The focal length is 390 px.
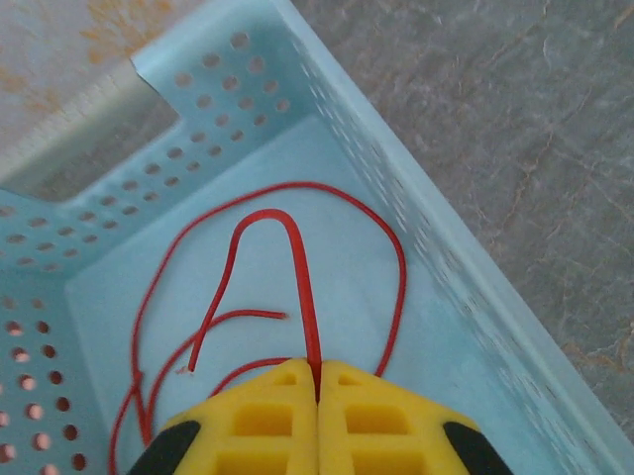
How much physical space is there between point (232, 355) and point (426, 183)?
0.140 m

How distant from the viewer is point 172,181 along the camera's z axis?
0.212 meters

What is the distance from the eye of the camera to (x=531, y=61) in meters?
0.199

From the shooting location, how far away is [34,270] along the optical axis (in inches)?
8.50

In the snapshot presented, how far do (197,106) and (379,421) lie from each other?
6.22 inches

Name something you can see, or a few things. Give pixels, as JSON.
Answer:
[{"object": "red cable", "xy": [302, 287]}, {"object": "blue basket", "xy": [327, 109]}]

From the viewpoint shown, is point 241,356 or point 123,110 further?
point 241,356

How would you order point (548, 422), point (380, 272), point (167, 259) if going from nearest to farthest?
point (548, 422) → point (380, 272) → point (167, 259)

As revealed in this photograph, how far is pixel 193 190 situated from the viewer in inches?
8.86

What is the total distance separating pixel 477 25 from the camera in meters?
0.211

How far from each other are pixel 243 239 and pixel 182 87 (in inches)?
3.29

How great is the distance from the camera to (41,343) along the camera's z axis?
20.5 centimetres

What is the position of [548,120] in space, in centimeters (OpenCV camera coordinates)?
(11.2, -5.6, 19.0)

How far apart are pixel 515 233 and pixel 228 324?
0.151 meters

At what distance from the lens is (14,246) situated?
19.5 cm

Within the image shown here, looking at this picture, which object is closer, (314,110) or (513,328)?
(513,328)

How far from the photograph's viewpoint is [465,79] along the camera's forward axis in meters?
0.206

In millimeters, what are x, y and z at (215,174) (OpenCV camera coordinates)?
(-61, -34, 224)
